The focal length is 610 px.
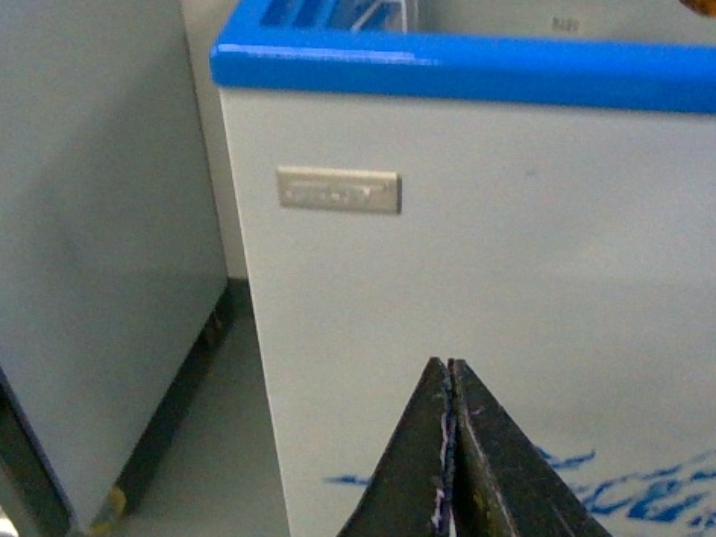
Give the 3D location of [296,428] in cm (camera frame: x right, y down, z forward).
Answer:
(-4.7, 12.3, 47.2)

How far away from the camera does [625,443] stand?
1.355ft

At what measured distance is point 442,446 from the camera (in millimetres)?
77

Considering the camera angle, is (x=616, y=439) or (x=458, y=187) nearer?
(x=458, y=187)

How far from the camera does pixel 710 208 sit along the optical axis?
30.6 centimetres

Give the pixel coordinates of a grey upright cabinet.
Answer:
(43, 184)

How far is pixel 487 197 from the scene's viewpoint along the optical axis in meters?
0.33

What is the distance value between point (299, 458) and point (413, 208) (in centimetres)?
25.3

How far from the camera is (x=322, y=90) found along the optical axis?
12.21 inches

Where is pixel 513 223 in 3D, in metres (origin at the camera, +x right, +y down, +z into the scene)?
(0.087, -0.025, 0.334)

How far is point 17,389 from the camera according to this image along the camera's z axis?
655 millimetres

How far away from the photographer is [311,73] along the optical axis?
1.002 feet

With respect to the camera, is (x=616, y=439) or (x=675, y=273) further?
(x=616, y=439)

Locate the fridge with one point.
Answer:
[540,337]

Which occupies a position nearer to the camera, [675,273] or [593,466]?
[675,273]

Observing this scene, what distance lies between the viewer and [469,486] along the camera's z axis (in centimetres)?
7.9

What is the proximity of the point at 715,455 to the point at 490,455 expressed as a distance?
41.3 centimetres

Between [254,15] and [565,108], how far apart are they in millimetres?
172

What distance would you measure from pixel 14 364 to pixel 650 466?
0.61 m
